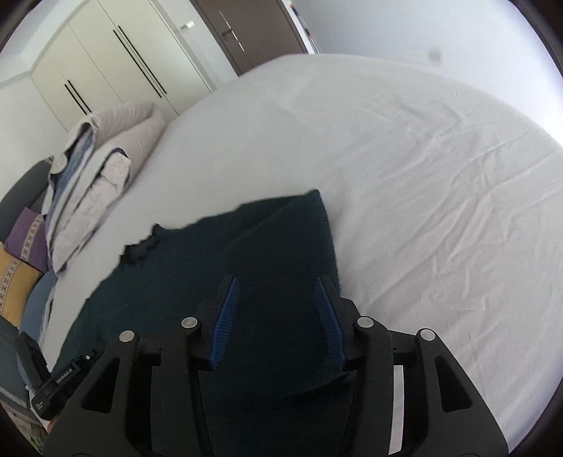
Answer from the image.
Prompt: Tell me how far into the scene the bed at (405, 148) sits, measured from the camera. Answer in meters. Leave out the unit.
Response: 0.203

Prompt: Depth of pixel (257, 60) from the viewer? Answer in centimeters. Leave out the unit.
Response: 206.9

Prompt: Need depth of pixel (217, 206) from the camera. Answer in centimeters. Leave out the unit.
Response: 29.2

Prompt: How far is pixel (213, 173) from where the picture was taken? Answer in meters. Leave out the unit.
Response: 0.356

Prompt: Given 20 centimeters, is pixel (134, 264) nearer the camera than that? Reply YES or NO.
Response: NO.

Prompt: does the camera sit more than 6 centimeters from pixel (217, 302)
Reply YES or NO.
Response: YES.

